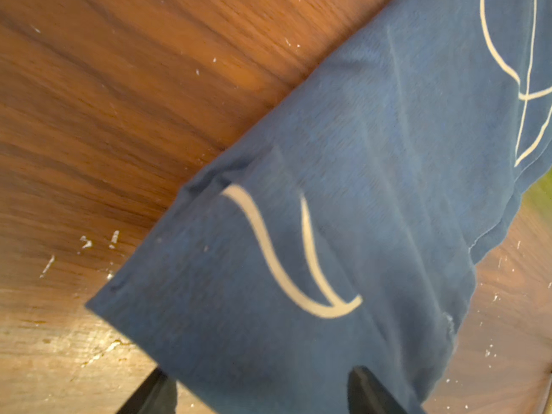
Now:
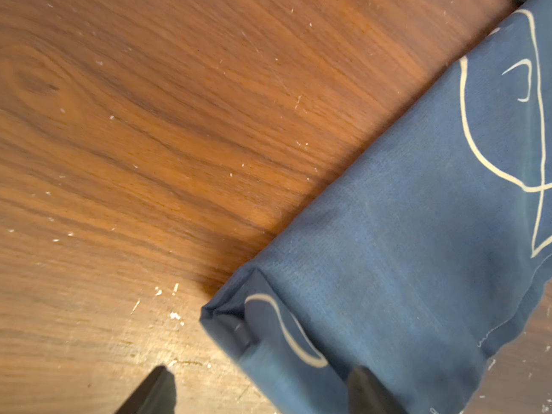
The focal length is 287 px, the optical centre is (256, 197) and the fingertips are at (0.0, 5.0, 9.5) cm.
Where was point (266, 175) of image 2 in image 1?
[246, 81]
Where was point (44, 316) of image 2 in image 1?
out of view
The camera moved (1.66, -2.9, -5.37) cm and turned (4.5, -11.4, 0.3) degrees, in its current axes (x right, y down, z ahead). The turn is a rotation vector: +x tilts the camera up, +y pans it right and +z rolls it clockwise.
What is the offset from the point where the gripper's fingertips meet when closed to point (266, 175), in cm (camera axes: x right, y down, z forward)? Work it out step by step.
Match in image 1: (246, 81)
Lens distortion: small
Without the rotation = (246, 81) rotated by (-4.5, 11.4, -0.3) degrees = (302, 105)
Shift in y = 105 - 175 = -70 px
Pixels from centre = 105 - 197 = -92 px
Depth = (focal length * move down - pixels from centre * move ahead) / shift = (287 * (-2.9) - (-92) * (-5.37)) / (-70) = (-832.3 - 494.04) / (-70) = -1326.34 / (-70) = 18.9 cm
Right of the camera = (x - centre x) * depth / focal length = (266 - 256) * 18.9 / 287 = 0.7 cm
Down from the camera = (y - centre y) * depth / focal length = (175 - 197) * 18.9 / 287 = -1.4 cm
From the fingertips = (right, down, depth) - fingertips = (0.7, -1.4, 18.9) - (0.0, 5.0, 9.5) = (0.7, -6.4, 9.4) cm
Between the fingers? no
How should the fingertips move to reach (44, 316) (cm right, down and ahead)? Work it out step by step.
Match in image 1: out of view, so can't triangulate
Estimated depth ~ 16.4 cm
Right of the camera ~ -12.2 cm
Down from the camera ~ 6.4 cm
From the fingertips = (right, down, depth) - fingertips = (-12.2, 6.4, 16.4) - (0.0, 5.0, 9.5) = (-12.2, 1.4, 6.9) cm
Between the fingers? no
